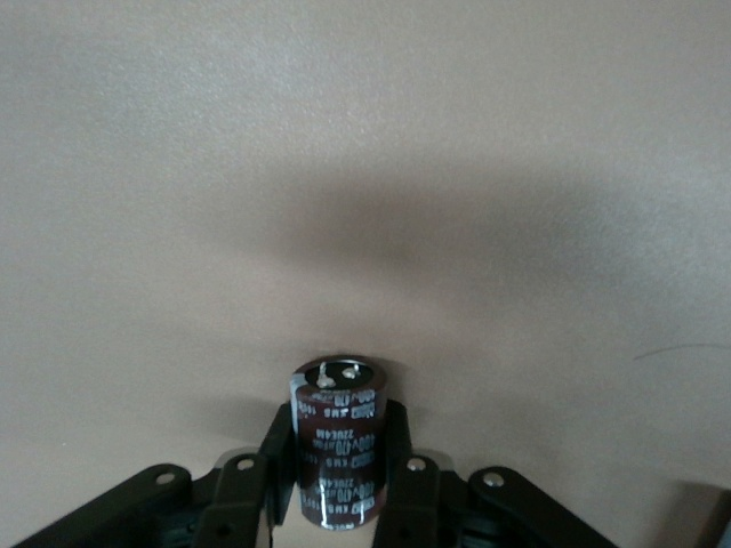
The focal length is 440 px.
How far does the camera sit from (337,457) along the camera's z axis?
0.13 meters

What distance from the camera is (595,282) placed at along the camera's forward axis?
0.14m

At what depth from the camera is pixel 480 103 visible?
13.2 cm

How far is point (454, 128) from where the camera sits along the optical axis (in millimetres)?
134

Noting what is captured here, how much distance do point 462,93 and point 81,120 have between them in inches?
4.69

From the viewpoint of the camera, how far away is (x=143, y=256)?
0.15m

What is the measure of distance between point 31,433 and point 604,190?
0.22 meters

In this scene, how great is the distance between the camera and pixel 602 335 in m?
0.15

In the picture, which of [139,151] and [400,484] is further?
[139,151]

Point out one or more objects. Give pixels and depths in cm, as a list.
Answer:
- capacitor [336,440]: 13.1 cm

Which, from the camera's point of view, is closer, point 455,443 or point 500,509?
point 500,509

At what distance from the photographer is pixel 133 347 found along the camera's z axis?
157mm

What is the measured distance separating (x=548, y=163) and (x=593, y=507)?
0.414 feet

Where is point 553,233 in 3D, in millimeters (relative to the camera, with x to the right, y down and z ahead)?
(59, -14, 140)

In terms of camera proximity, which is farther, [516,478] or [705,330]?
[705,330]

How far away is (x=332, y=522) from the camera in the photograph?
13.7 cm

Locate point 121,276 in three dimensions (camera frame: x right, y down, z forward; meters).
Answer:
(-0.085, -0.001, 0.151)

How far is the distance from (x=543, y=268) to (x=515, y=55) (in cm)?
6.5
